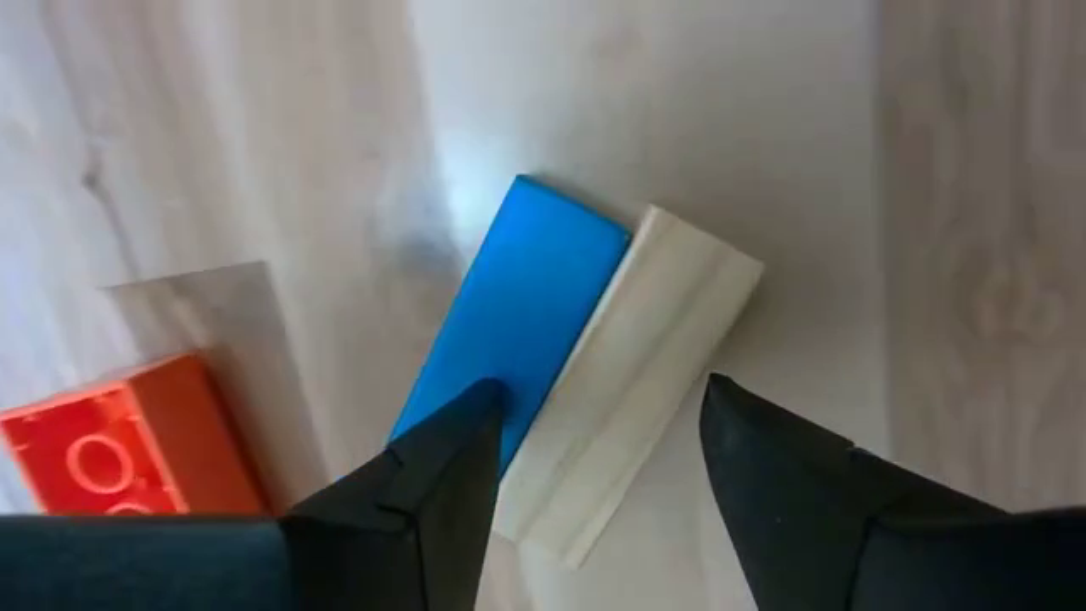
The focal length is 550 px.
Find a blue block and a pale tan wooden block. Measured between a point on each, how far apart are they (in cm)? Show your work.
Blue block: at (516, 314), depth ≈ 11.1 cm
Pale tan wooden block: at (637, 382), depth ≈ 11.3 cm
Offset across the image ≈ 2.8 cm
Depth offset = 11.3 - 11.1 = 0.2 cm
Distance = √(offset across the image² + depth offset²) = √(2.8² + 0.2²) = 2.8 cm
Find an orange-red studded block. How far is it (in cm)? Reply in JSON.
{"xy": [117, 450], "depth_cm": 11.3}
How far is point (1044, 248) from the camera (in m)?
0.11
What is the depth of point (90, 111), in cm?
12.1
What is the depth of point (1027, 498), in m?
0.13
